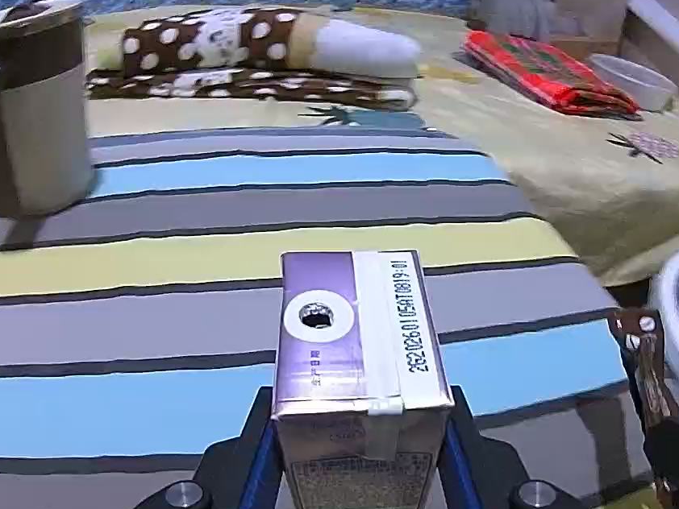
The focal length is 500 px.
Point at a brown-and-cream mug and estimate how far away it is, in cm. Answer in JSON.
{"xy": [39, 110], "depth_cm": 24.0}
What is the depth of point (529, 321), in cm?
25.7
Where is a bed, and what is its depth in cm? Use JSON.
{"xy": [611, 159], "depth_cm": 67.2}
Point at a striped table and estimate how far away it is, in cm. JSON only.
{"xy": [47, 352], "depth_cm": 20.0}
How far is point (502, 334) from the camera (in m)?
0.247
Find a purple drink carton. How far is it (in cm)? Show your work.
Location: (355, 380)
Endpoints: (274, 390), (450, 387)
Apparent span = sqrt((450 - 274)^2 + (390 - 387)^2) = 176 px
True span: about 3.5 cm
Depth = focal length * true span / apparent span = 500 * 3.5 / 176 = 9.9 cm
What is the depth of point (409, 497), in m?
0.123
